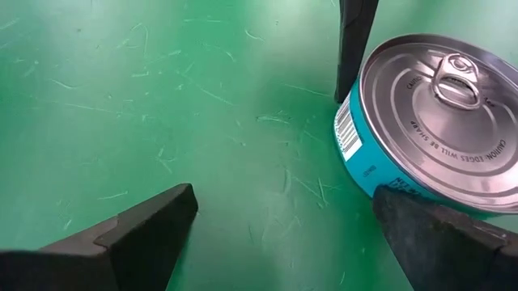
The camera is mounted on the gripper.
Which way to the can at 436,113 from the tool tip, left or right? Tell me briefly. Should be right.
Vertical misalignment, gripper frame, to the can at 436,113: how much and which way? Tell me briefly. Nudge it 1.3 in up.
